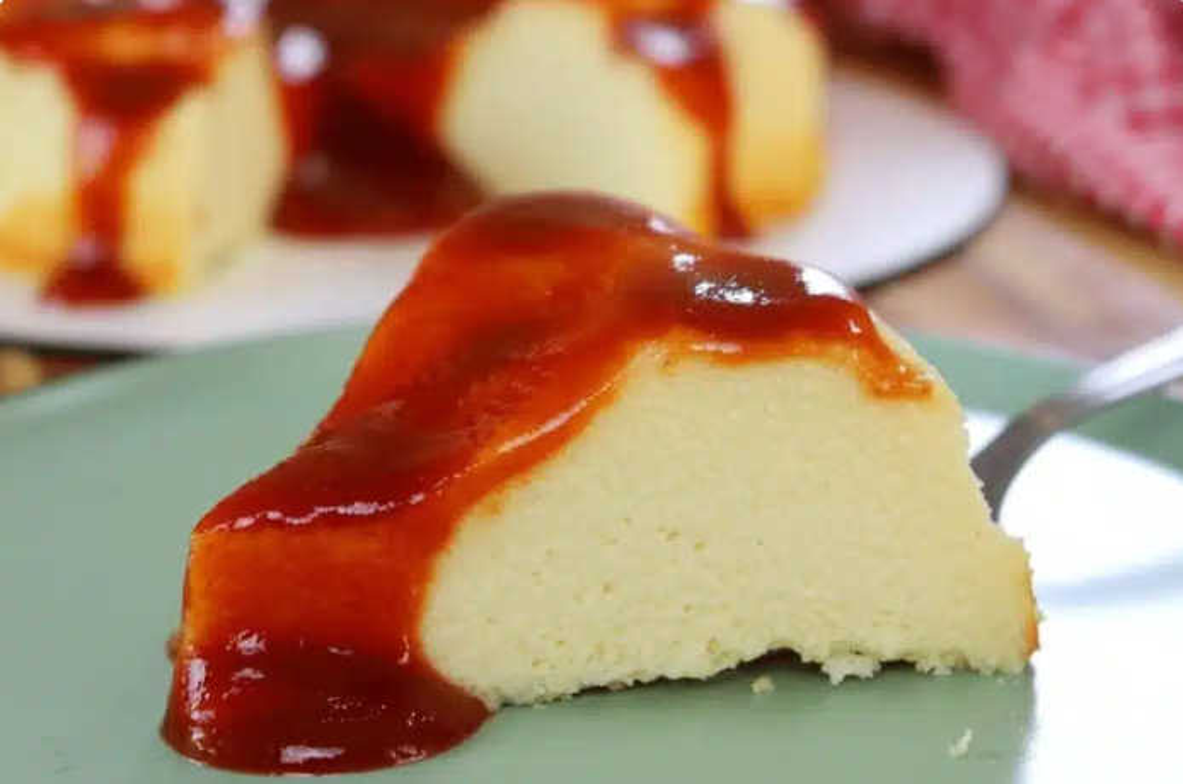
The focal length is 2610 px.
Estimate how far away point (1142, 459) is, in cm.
33.2
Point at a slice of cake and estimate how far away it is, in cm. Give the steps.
Pixel: (587, 500)
Endpoints: (184, 588), (962, 418)
Size in the image = sqrt((962 - 184)**2 + (588 - 418)**2) = 796 px
Real size ~ 9.0 cm
Depth = focal length * real size / size in the image = 2610 * 9.0 / 796 = 29.5 cm
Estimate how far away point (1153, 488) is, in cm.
32.4
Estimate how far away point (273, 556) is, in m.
0.29
